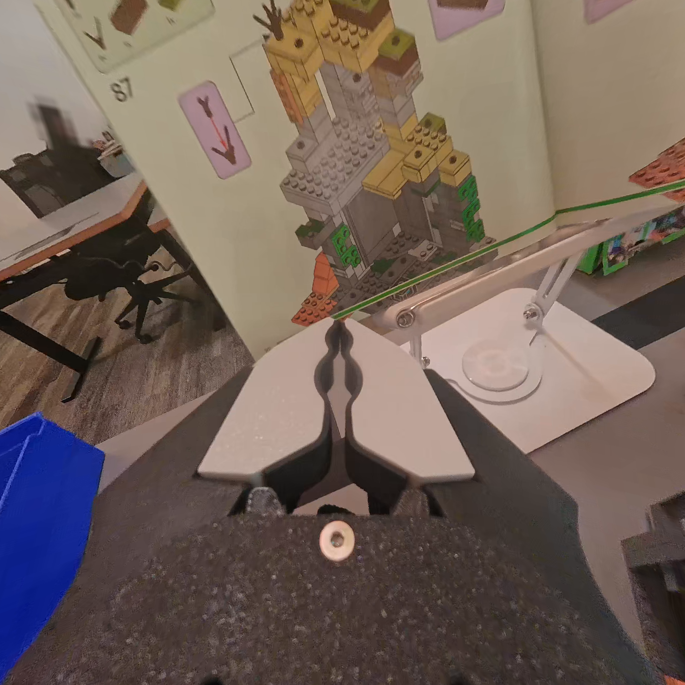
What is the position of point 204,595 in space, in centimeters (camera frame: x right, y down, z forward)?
(-2.0, 3.8, 4.3)

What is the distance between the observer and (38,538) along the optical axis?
0.283 metres

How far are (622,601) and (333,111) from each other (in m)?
0.335

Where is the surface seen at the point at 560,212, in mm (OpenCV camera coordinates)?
(123, -73, 162)

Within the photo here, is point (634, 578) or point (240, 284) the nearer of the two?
point (240, 284)

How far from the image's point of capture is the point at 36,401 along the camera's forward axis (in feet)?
6.185

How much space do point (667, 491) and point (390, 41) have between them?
335mm

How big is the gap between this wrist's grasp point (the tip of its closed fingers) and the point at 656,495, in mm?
272

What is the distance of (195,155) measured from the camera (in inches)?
5.22

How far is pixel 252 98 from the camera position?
12.7 centimetres

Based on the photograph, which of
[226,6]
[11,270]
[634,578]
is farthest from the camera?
[11,270]

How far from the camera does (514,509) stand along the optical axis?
0.058 meters

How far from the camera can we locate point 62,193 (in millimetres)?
1804

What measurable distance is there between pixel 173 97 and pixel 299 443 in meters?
0.155

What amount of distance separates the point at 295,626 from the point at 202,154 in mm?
167

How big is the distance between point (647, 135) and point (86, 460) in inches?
23.00

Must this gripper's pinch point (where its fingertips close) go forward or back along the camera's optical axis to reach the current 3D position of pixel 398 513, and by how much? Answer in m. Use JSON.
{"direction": "back", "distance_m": 0.087}

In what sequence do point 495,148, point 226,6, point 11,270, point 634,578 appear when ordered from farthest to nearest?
point 11,270 → point 634,578 → point 495,148 → point 226,6

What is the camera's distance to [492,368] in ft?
0.986

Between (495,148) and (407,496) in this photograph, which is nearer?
(407,496)

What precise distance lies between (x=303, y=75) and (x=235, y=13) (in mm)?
32

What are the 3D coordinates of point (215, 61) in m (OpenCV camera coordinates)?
(-0.053, -0.118, 0.121)

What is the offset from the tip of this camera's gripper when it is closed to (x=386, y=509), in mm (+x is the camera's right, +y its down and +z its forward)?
(40, 159, 114)

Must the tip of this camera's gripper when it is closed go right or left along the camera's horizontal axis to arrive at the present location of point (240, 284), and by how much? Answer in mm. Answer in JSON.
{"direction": "left", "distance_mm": 53}

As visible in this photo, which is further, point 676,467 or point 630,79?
point 676,467

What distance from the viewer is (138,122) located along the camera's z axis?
0.416ft

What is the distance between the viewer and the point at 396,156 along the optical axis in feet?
0.457
